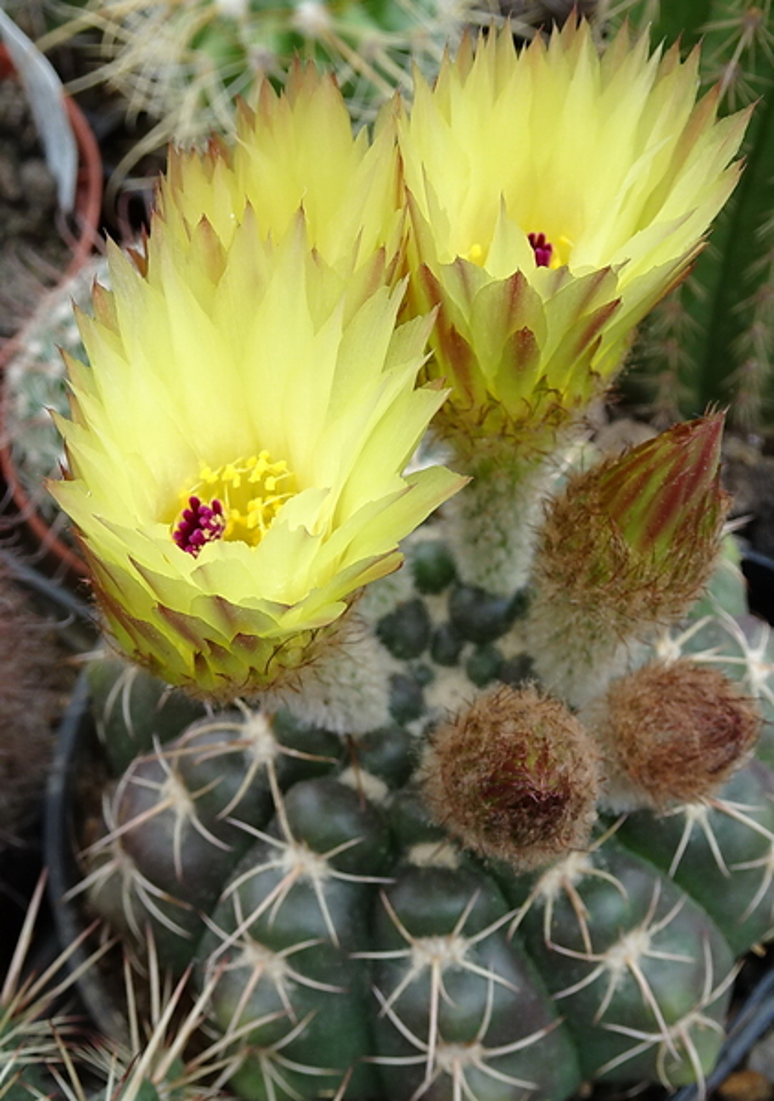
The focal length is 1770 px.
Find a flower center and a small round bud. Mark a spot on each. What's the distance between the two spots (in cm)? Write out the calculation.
Flower center: pixel (233, 503), depth ≈ 21.0 cm
Small round bud: pixel (514, 778), depth ≈ 20.1 cm
Gap in the image plane ≈ 4.5 cm
Depth gap = 21.0 - 20.1 = 0.9 cm
Straight-line distance = sqrt(gap in the image plane^2 + depth gap^2) = sqrt(4.5^2 + 0.9^2) = 4.6 cm
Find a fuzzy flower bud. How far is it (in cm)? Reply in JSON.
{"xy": [626, 556], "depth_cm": 20.6}
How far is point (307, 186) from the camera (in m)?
0.20
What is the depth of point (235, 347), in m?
0.19
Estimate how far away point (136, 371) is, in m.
0.19
